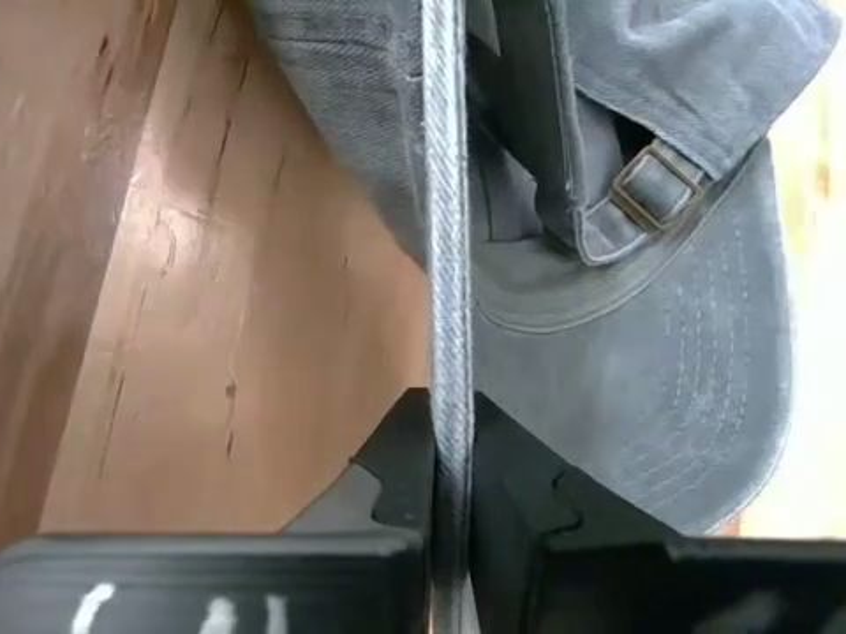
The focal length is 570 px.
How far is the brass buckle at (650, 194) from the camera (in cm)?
16.2
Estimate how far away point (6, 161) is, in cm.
11.6
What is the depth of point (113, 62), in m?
0.13
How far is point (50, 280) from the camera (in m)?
0.12
